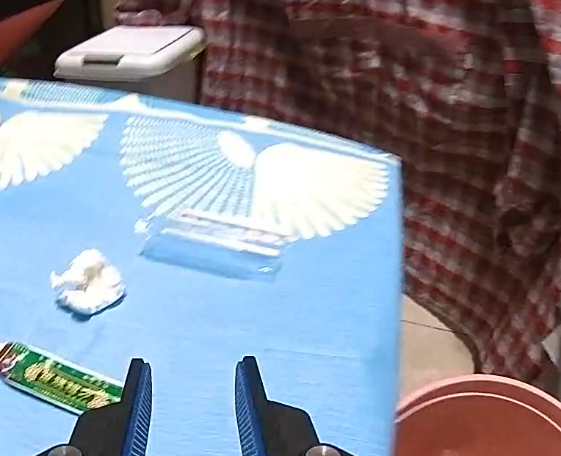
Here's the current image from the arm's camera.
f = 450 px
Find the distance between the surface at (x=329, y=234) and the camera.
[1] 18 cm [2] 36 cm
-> 2
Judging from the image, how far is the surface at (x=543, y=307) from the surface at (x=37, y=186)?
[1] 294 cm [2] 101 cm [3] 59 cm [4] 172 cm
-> 3
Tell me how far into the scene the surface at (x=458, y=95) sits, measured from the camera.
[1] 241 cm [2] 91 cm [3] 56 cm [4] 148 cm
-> 3
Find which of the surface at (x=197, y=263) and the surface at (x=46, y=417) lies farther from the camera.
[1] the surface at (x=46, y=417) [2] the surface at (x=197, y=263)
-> 2
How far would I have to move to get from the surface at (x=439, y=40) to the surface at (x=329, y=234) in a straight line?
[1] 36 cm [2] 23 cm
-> 1
